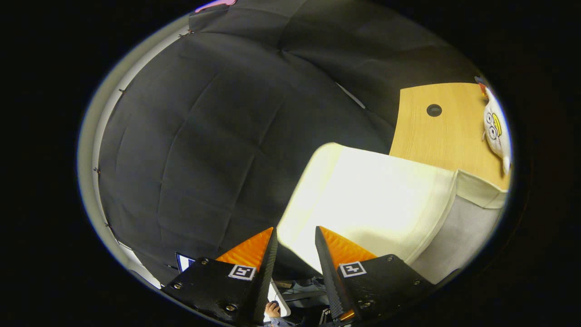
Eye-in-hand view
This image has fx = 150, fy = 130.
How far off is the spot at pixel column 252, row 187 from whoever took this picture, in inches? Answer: 26.9 in
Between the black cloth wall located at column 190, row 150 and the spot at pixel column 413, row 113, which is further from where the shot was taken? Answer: the black cloth wall located at column 190, row 150
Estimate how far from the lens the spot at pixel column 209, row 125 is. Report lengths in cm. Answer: 56.3 cm
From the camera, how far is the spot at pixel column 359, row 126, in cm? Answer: 79.4 cm
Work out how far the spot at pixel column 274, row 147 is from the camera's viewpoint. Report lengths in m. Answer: 0.694 m
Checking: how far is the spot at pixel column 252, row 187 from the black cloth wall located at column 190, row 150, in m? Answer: 0.358 m
